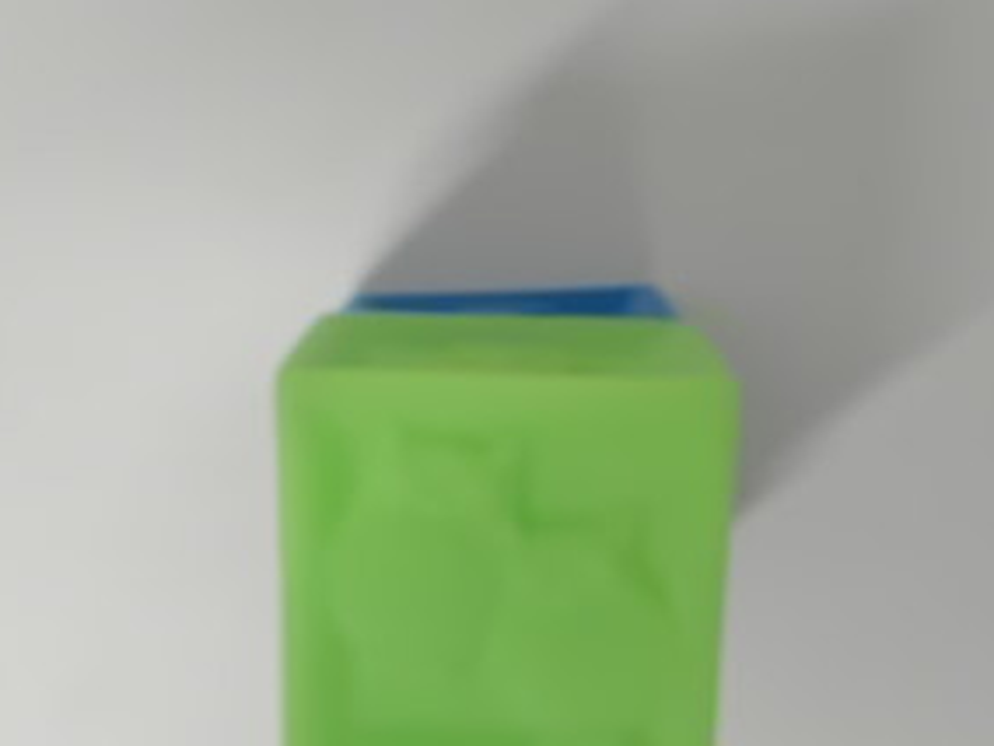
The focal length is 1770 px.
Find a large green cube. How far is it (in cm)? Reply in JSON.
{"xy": [502, 485], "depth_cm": 21.2}
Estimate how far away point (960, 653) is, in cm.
32.7
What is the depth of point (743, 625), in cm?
32.6
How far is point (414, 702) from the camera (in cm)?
21.9
